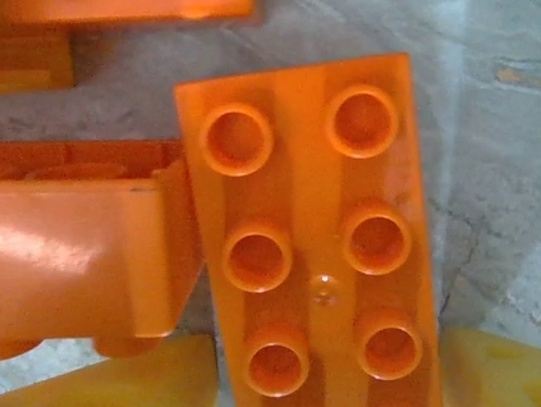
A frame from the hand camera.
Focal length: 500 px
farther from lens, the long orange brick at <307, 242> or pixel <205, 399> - pixel <205, 399>
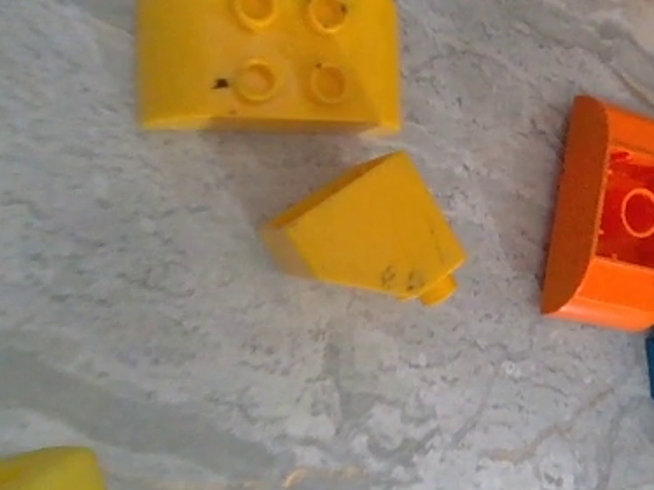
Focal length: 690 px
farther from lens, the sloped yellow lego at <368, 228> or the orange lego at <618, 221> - the orange lego
